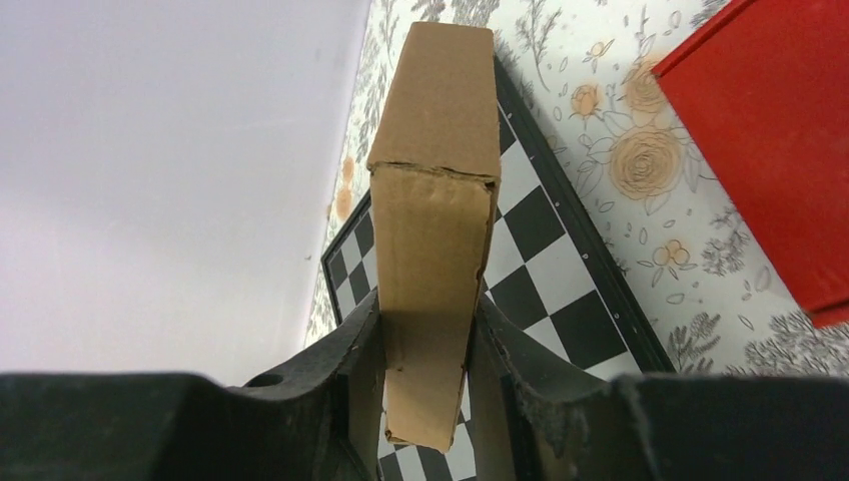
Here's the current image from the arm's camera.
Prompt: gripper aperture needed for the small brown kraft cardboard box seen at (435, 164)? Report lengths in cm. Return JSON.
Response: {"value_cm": 3}

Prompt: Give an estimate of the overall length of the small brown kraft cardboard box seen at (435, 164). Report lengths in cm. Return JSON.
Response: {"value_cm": 15}

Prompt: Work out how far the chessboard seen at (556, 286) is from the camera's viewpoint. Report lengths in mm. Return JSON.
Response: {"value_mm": 253}

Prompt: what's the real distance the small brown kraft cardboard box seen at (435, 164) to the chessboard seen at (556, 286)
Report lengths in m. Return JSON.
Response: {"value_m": 0.18}

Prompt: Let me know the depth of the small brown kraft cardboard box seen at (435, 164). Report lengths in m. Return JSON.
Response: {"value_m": 0.09}

